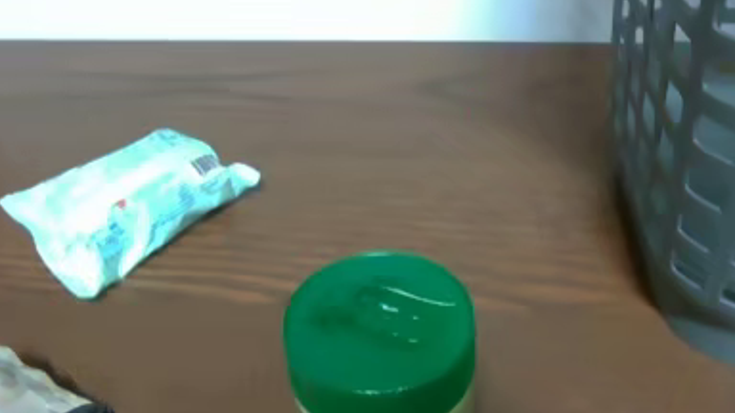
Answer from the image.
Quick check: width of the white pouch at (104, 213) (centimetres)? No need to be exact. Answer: 6
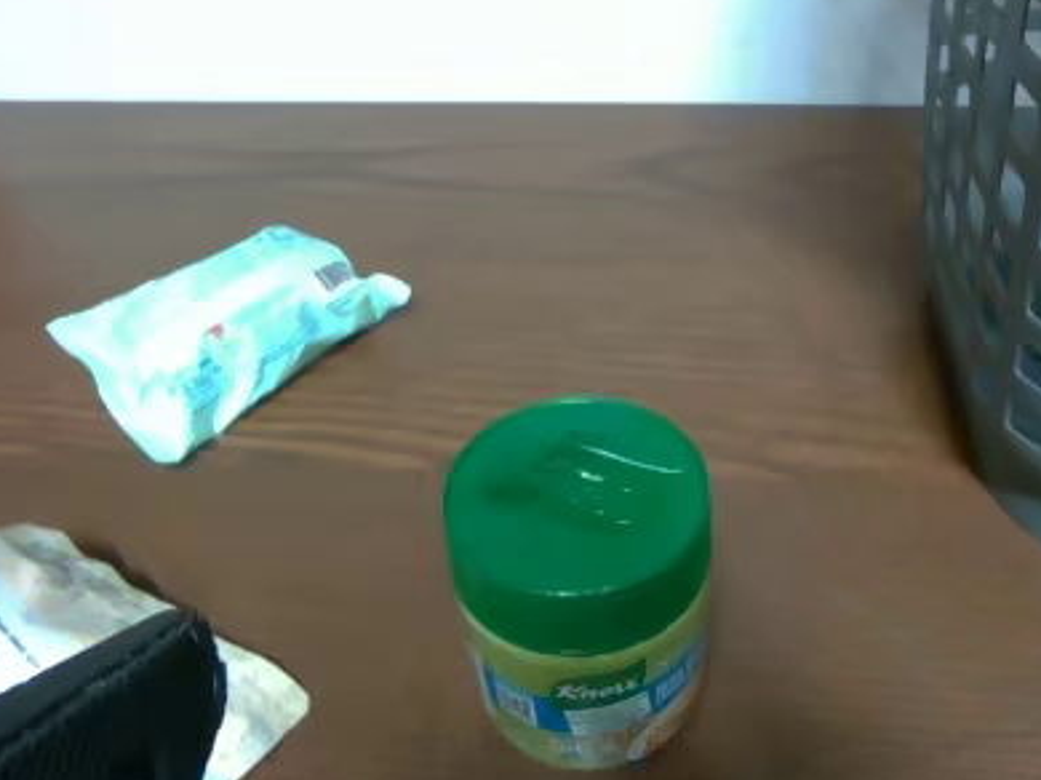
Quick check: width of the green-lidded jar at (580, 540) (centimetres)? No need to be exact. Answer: 6
